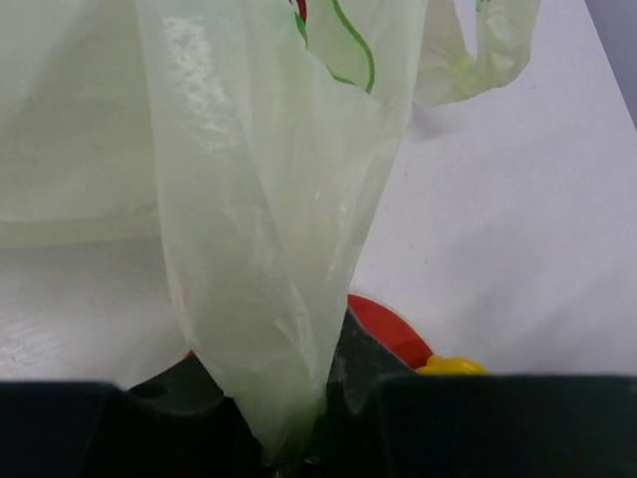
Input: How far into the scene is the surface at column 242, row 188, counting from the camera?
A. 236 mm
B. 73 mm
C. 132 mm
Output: B. 73 mm
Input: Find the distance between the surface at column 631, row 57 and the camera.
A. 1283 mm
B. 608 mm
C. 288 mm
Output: B. 608 mm
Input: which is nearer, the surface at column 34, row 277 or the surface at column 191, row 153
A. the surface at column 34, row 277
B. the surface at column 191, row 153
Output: B. the surface at column 191, row 153
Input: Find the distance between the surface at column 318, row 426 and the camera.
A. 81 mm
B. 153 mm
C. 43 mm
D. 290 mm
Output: A. 81 mm
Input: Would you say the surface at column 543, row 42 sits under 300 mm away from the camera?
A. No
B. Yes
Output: A. No
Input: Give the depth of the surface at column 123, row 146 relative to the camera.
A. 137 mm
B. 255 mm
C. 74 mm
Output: B. 255 mm
